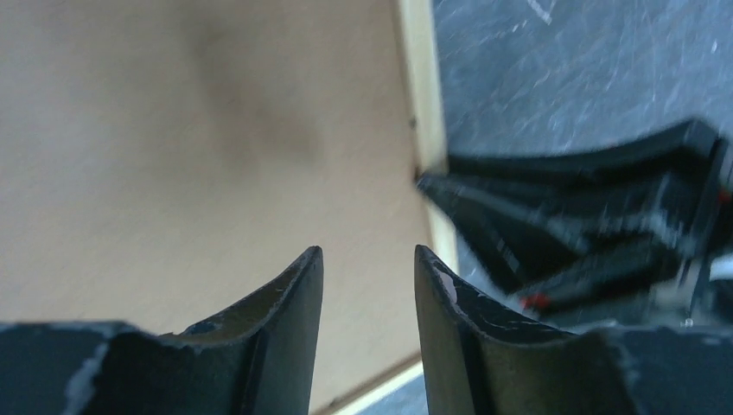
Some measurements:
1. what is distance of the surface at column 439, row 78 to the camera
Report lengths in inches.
Approximately 8.3in
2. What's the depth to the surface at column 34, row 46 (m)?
Approximately 0.126m
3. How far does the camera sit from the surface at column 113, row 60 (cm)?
Approximately 13.8cm
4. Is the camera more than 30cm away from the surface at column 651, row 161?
No
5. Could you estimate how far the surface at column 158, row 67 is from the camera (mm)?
Approximately 145mm
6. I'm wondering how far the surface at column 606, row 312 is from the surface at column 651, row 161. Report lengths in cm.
Approximately 6.5cm
